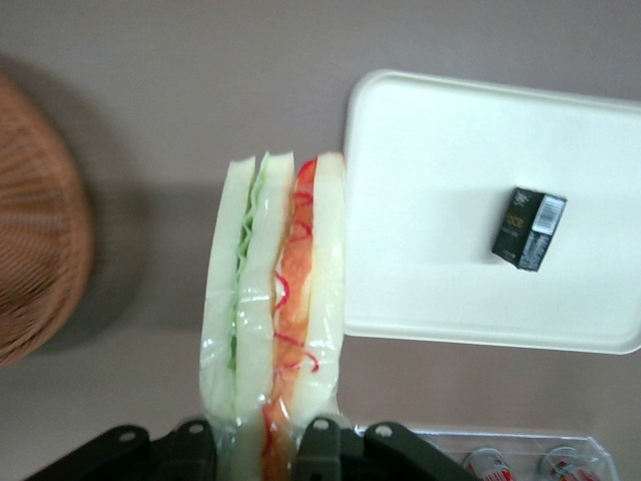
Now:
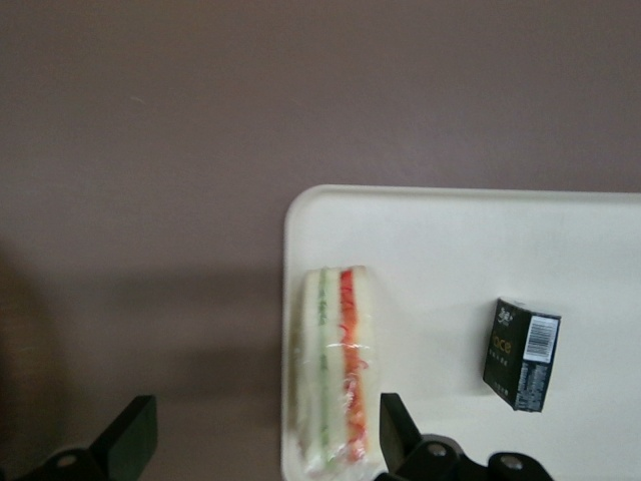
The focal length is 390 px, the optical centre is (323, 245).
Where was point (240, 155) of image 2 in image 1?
[314, 34]
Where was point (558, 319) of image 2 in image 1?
[564, 201]
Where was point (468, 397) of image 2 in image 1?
[477, 264]
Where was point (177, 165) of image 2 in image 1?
[256, 38]
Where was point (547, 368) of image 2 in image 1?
[548, 238]
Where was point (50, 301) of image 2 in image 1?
[137, 155]
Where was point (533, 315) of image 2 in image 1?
[546, 196]
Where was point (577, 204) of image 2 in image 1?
[596, 111]
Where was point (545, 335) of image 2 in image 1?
[552, 213]
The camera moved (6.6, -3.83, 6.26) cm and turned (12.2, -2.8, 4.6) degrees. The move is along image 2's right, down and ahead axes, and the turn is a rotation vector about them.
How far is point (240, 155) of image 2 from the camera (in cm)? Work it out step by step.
Same point in image 1: (314, 34)
Lens distortion: small
Without the rotation = (314, 34) rotated by (-12.2, 2.8, -4.6) degrees = (321, 132)
Shift in x = 321 − 240 = 81 px
Pixels from centre = 321 − 323 = -2 px
Depth = (focal length × move right − pixels from centre × move ahead) / shift = (390 × 6.6 − (-2) × 6.26) / 81 = (2574 − (-12.52)) / 81 = 2586.52 / 81 = 31.9 cm
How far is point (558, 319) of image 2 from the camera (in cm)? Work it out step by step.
Same point in image 1: (564, 201)
Lens distortion: small
Without the rotation = (564, 201) rotated by (-12.2, 2.8, -4.6) degrees = (588, 264)
Shift in y = 264 − 319 = -55 px
Pixels from centre = 264 − 245 = 19 px
Depth = (focal length × move down − pixels from centre × move ahead) / shift = (390 × (-3.83) − 19 × 6.26) / (-55) = (-1493.7 − 118.94) / (-55) = -1612.64 / (-55) = 29.3 cm
